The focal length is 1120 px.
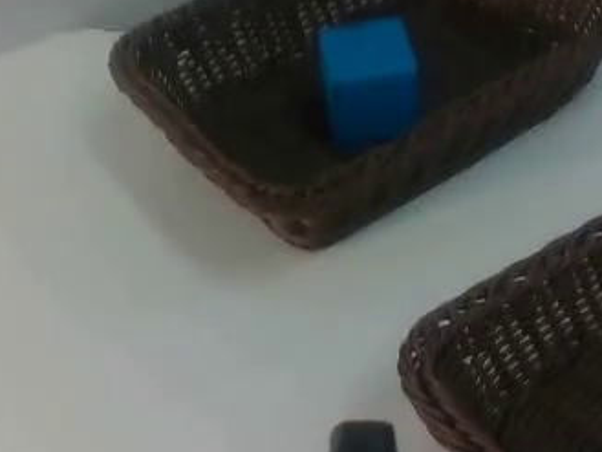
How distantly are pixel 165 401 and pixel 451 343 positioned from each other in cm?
15.4

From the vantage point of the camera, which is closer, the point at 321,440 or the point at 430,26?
the point at 321,440

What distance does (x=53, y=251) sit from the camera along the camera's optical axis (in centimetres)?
64.8

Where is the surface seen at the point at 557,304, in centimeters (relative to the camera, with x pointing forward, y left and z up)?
(53.2, -12.1, -3.7)

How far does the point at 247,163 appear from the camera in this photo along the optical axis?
661mm

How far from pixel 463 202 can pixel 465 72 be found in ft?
0.333

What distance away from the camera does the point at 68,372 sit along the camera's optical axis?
0.587 metres

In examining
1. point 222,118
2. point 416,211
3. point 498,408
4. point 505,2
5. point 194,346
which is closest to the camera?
point 498,408

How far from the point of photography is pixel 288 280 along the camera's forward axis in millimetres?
616

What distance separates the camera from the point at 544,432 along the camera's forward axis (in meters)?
0.520

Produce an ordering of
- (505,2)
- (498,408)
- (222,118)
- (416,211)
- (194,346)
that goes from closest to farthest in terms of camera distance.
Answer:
(498,408)
(194,346)
(416,211)
(222,118)
(505,2)

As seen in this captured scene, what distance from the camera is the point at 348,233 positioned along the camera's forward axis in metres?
0.628

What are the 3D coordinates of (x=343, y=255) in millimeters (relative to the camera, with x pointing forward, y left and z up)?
(626, -24, -16)

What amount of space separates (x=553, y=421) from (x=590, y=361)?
4.1 centimetres

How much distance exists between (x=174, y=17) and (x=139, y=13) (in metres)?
0.155

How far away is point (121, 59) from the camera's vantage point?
0.649 metres

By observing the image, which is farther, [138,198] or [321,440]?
[138,198]

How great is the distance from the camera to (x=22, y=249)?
0.652 m

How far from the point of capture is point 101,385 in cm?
57.9

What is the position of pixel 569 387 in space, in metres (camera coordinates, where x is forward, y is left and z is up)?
(0.537, -0.128, -0.077)

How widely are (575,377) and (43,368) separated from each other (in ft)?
0.887

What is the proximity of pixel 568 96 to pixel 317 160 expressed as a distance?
157mm

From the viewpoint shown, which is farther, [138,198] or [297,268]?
[138,198]
